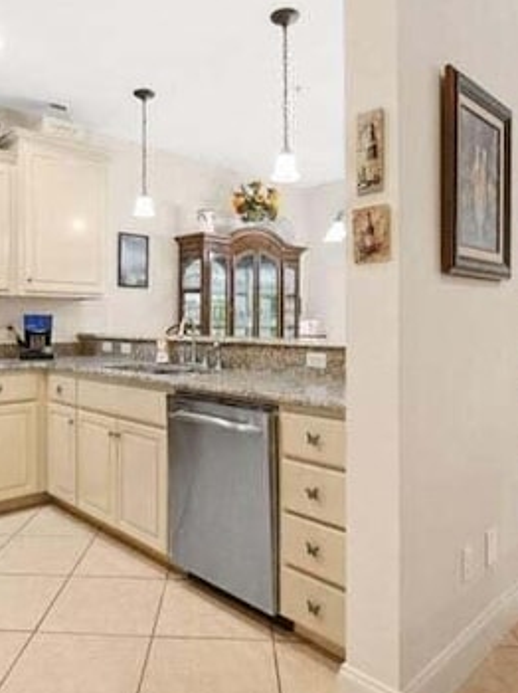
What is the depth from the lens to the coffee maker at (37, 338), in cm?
380.5
